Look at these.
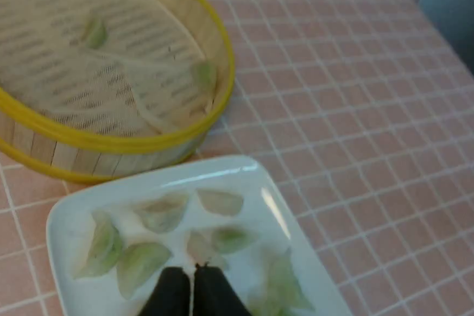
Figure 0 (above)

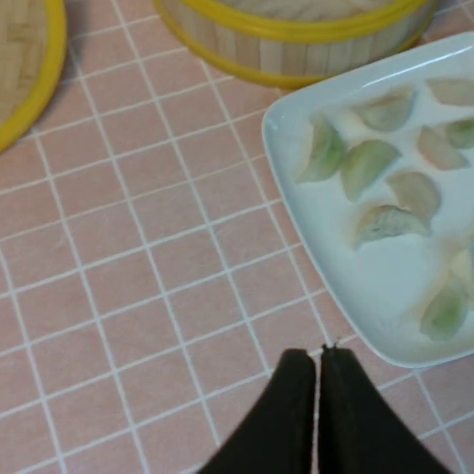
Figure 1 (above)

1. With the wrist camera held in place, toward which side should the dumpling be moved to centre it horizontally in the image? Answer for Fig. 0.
right
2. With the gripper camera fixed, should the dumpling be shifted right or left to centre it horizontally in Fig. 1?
left
